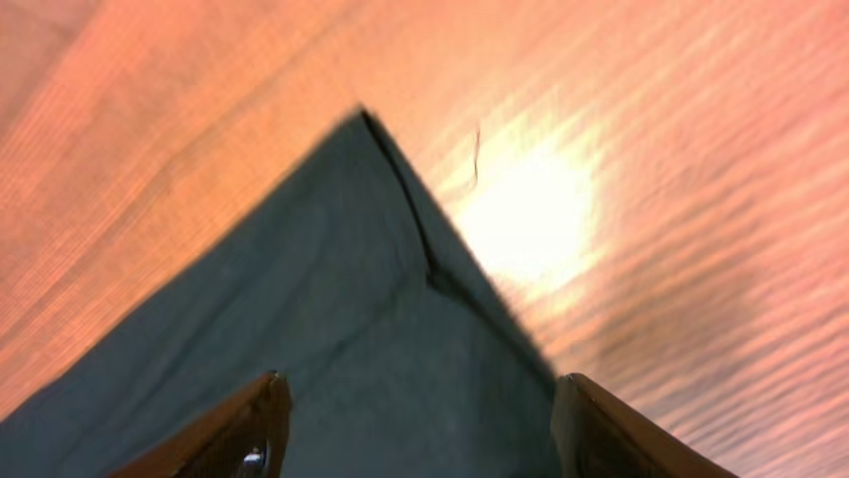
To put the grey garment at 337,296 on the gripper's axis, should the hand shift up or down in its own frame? Down
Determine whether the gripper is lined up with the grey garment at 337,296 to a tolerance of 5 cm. No
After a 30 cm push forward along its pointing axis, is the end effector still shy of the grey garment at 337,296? No
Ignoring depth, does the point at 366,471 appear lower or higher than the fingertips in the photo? Lower
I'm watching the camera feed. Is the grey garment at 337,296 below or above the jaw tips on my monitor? Above
